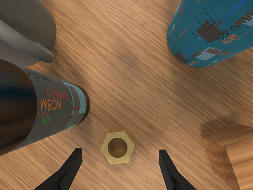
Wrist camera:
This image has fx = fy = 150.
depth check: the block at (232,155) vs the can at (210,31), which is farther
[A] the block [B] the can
[A] the block
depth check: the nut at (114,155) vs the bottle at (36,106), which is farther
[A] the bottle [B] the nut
[B] the nut
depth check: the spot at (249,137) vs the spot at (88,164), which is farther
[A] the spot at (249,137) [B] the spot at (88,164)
[B] the spot at (88,164)
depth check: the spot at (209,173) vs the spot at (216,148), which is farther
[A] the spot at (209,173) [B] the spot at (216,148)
[A] the spot at (209,173)
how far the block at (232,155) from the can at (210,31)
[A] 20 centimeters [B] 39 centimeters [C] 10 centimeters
[C] 10 centimeters
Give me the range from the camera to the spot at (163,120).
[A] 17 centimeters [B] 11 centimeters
[A] 17 centimeters
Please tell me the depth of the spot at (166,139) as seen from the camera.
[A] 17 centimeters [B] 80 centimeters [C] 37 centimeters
[A] 17 centimeters
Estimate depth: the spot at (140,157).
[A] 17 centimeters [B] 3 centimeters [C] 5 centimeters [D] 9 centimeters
[A] 17 centimeters
